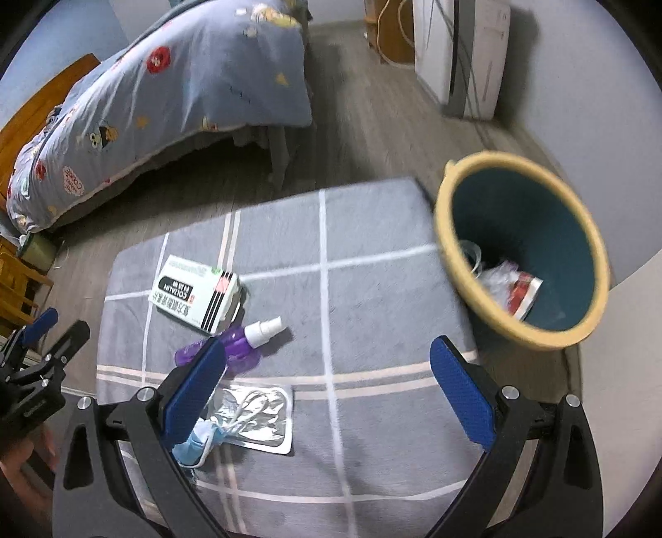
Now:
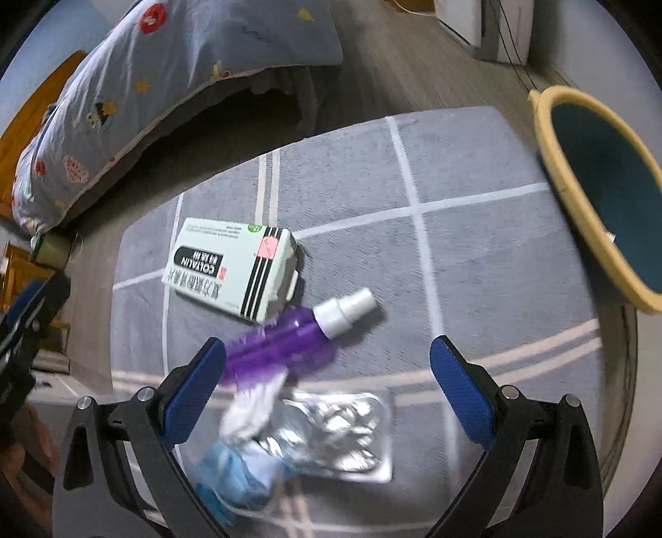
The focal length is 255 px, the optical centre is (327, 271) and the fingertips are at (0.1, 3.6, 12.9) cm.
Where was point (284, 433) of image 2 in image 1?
[221, 412]
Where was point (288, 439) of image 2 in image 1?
[223, 415]
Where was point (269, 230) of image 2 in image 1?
[224, 273]
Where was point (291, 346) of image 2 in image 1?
[229, 351]
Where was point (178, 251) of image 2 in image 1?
[162, 279]
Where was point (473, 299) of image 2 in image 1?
[355, 331]
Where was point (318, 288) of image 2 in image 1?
[252, 315]
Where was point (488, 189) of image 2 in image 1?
[381, 252]
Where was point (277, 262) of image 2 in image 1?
[227, 295]
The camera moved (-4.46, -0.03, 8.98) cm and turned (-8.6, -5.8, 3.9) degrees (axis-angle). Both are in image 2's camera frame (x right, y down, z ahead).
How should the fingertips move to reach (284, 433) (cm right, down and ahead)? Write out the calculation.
Same point in image 1: (221, 412)
Lens distortion: too large to triangulate
Estimated depth: about 15.0 cm
Right of the camera: about -3.1 cm
Down from the camera: about 11.4 cm
From the fingertips = (right, down, depth) - fingertips = (-3.1, 11.4, 15.0) - (0.1, 3.6, 12.9) = (-3.2, 7.8, 2.1) cm
Between the fingers? no
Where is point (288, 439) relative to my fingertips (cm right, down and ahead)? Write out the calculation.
Same point in image 1: (223, 415)
Lens distortion: too large to triangulate
Estimated depth: about 14.8 cm
Right of the camera: about -2.7 cm
Down from the camera: about 11.8 cm
From the fingertips = (right, down, depth) - fingertips = (-2.7, 11.8, 14.8) - (0.1, 3.6, 12.9) = (-2.8, 8.2, 1.9) cm
Between the fingers? no
